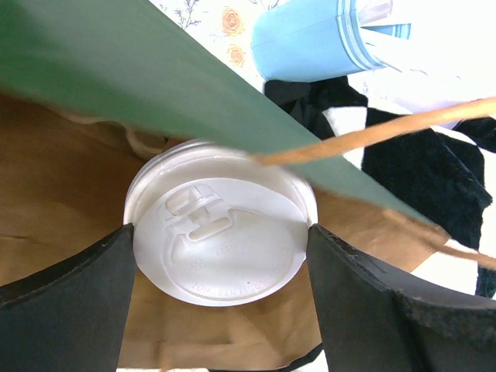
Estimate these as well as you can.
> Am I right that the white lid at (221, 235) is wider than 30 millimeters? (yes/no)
yes
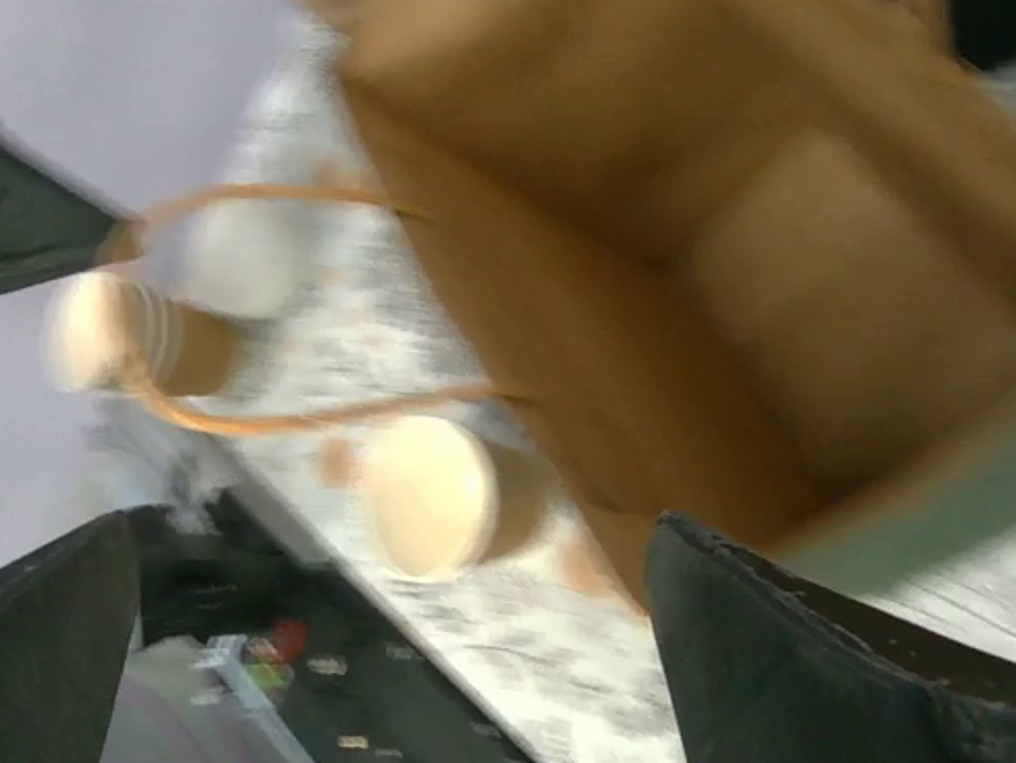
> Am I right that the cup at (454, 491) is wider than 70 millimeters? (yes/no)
yes
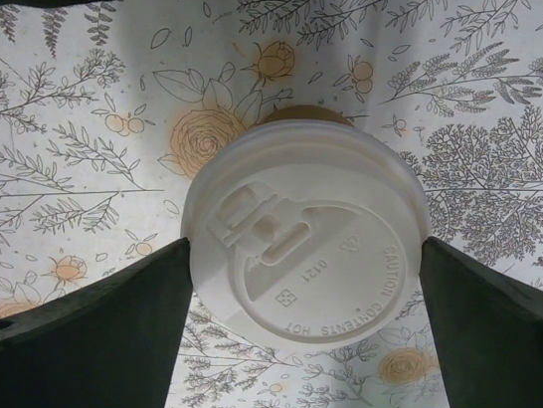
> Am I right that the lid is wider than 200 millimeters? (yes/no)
no
